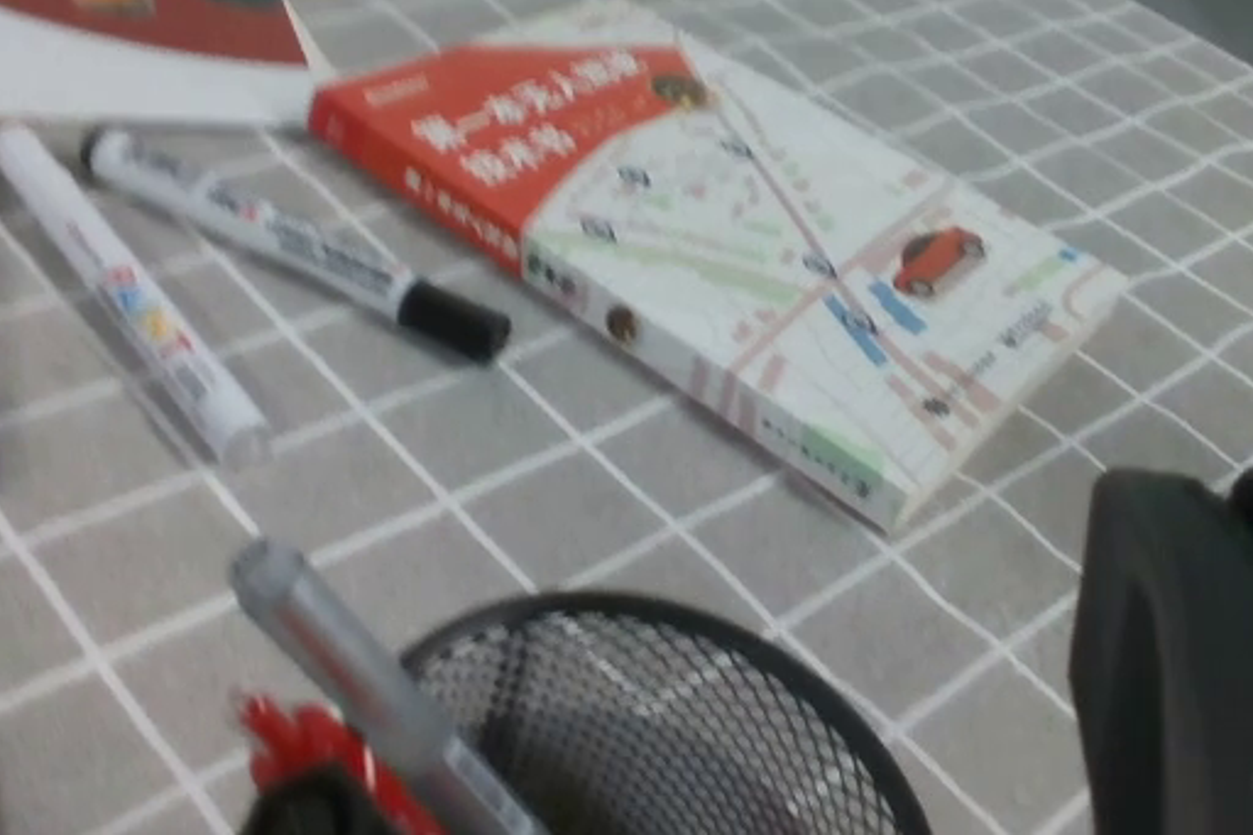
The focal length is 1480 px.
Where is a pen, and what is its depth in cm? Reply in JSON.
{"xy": [126, 162], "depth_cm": 46.0}
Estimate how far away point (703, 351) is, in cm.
44.9
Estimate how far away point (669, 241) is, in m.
0.49
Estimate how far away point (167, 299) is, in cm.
40.8
